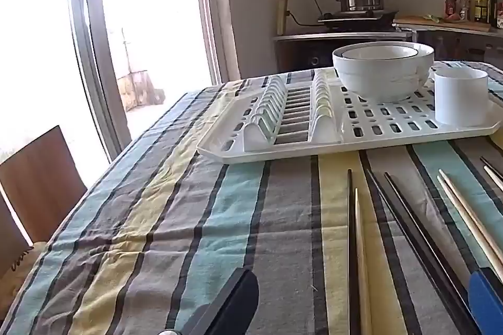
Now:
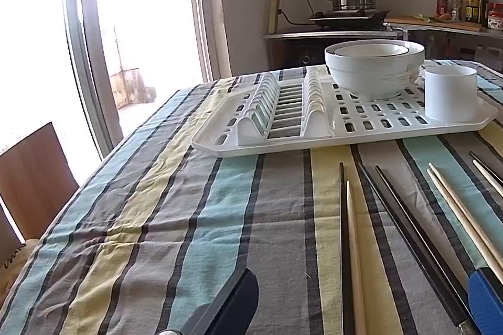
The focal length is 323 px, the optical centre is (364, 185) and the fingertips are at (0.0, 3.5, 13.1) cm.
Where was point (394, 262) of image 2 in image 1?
[402, 274]
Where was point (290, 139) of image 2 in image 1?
[297, 145]
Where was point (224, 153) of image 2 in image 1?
[231, 159]
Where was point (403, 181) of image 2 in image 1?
[412, 188]
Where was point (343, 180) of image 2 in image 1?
[351, 188]
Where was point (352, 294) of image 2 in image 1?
[359, 308]
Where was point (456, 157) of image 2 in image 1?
[467, 162]
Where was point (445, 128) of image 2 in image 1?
[455, 133]
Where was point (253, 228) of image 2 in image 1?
[258, 238]
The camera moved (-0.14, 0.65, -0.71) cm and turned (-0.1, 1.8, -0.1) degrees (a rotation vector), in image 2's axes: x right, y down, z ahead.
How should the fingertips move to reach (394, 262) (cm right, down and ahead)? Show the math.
In image 1: (402, 274)
Lens distortion: too large to triangulate
Estimated depth ≈ 21.5 cm
Right of the camera ≈ 2.0 cm
Down from the camera ≈ 5.3 cm
From the fingertips = (right, down, depth) - fingertips = (2.0, 5.3, 21.5) - (0.0, 3.5, 13.1) = (2.0, 1.8, 8.4) cm
Between the fingers? no
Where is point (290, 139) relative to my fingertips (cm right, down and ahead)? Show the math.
In image 1: (297, 145)
Lens distortion: small
Corrected for the turn = (297, 145) rotated by (0.1, -1.8, 0.1) degrees = (286, 144)
Disparity in y = 144 - 139 = 5 px, too small to triangulate
Estimated depth ≈ 35.9 cm
Right of the camera ≈ -8.4 cm
Down from the camera ≈ -5.2 cm
From the fingertips = (right, down, depth) - fingertips = (-8.4, -5.2, 35.9) - (0.0, 3.5, 13.1) = (-8.4, -8.7, 22.8) cm
Between the fingers? no
